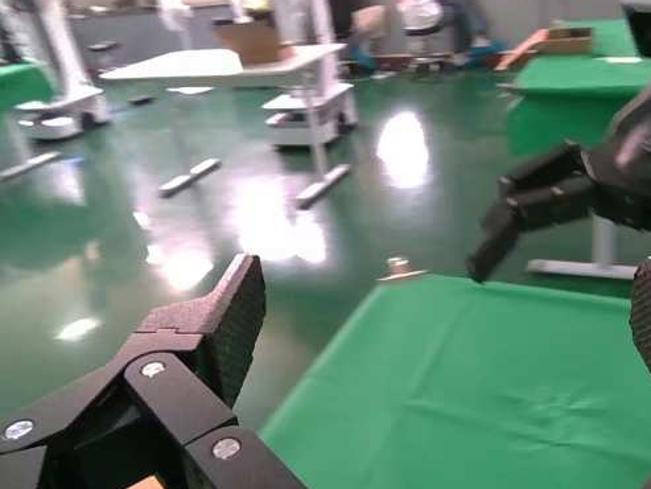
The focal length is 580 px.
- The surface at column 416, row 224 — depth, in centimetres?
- 324.3 cm
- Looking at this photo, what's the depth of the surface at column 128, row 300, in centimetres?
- 302.9 cm
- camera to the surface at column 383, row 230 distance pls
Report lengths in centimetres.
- 324.4 cm
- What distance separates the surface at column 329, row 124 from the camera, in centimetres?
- 479.1 cm
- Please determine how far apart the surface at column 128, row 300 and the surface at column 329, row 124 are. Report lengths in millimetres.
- 2392 mm
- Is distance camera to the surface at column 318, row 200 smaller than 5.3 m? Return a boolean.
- true
